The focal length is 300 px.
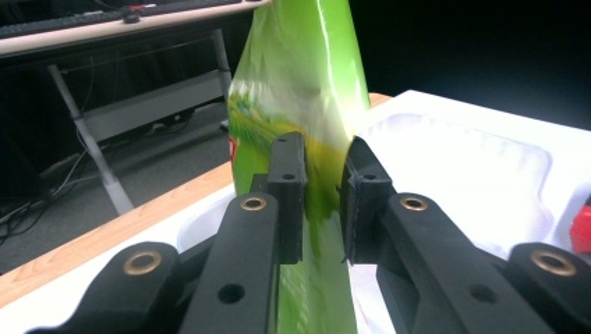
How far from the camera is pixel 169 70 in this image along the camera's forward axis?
6.190ft

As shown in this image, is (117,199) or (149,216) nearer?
(149,216)

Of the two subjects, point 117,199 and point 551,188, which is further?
point 117,199

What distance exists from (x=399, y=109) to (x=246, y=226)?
0.490 m

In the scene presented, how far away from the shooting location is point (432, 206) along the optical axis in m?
0.075

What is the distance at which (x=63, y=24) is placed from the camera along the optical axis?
3.431ft

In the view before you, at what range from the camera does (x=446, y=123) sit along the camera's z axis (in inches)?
10.28

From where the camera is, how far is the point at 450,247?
61mm

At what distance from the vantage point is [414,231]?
66 millimetres

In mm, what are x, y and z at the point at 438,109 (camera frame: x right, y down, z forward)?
(237, -97, 501)

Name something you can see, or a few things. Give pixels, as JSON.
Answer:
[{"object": "green pouch", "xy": [300, 105]}]

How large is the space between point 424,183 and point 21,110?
6.323 ft

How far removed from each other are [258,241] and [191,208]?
11.56 inches

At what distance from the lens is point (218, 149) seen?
1.766 meters

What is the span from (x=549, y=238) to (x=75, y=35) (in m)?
1.154

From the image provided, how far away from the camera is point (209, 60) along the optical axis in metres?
2.061

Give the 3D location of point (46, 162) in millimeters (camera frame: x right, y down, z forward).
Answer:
(-1362, -29, 1641)

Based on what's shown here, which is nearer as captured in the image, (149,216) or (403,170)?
(403,170)
